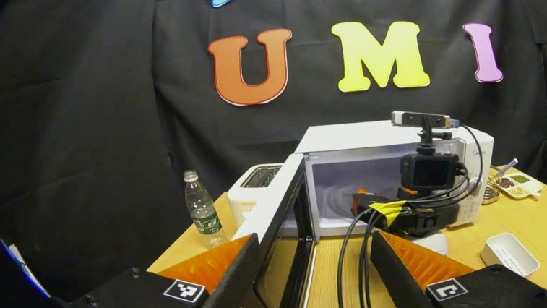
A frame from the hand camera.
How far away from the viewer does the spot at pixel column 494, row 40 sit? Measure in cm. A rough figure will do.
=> 48 cm
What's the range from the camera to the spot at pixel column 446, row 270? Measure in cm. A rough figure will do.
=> 8 cm
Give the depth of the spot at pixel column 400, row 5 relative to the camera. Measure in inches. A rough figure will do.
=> 23 in
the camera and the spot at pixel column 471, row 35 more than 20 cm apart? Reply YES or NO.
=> YES
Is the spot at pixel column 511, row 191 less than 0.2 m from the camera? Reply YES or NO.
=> NO
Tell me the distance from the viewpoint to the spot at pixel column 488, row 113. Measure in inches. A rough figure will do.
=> 23 in
